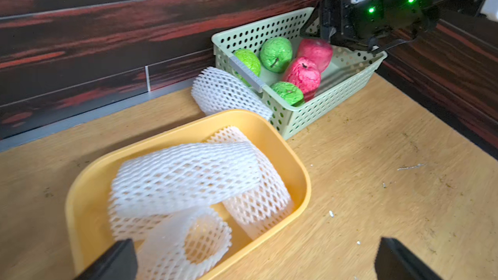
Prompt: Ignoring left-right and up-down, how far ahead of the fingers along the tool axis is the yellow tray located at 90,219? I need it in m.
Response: That'd be 0.135 m.

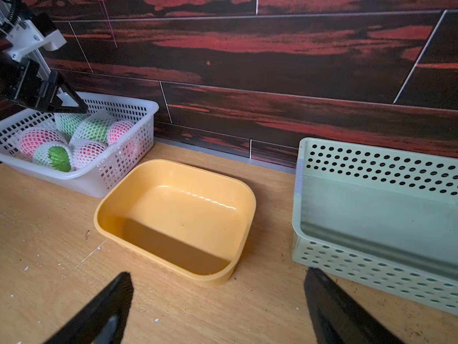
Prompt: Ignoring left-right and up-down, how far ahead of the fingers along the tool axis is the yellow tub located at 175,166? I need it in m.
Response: That'd be 0.278 m.

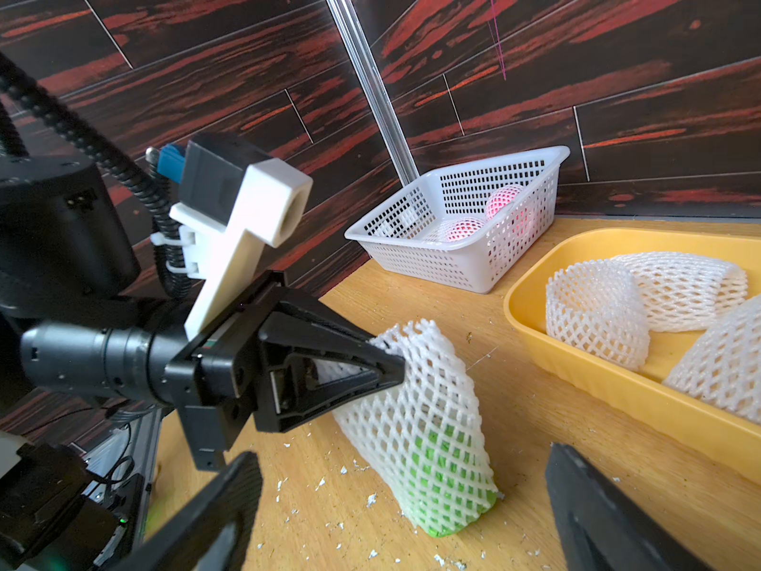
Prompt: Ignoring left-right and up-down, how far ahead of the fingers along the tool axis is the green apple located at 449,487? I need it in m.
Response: That'd be 0.066 m.

